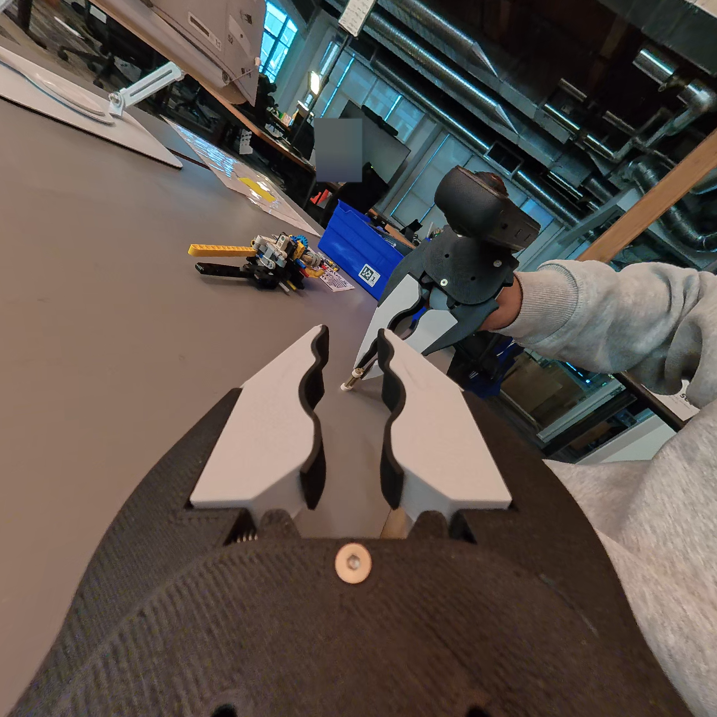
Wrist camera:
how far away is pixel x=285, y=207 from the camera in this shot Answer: approx. 740 millimetres
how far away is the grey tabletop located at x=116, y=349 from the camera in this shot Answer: approx. 173 millimetres
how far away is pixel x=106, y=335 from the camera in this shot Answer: approx. 174 millimetres
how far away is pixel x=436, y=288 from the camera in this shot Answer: approx. 270 millimetres
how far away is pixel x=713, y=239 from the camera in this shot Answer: approx. 2866 millimetres
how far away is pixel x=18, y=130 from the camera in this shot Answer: approx. 269 millimetres
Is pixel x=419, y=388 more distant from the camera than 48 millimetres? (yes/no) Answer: yes
